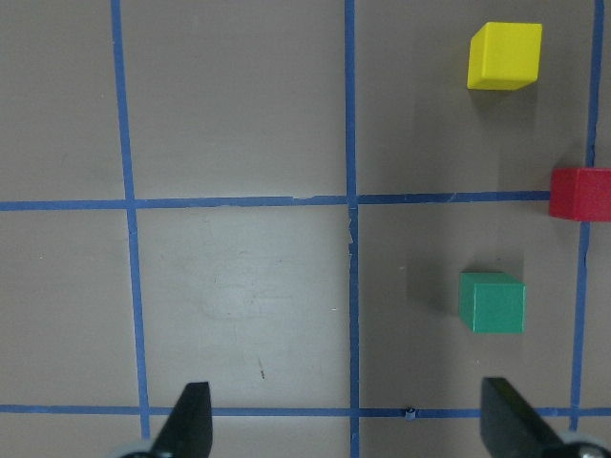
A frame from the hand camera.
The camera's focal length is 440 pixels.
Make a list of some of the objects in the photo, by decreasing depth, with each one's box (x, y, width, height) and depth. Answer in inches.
green cube: [459, 273, 67, 60]; 16.5 in
red cube: [549, 168, 62, 53]; 16.0 in
yellow cube: [468, 22, 74, 69]; 15.4 in

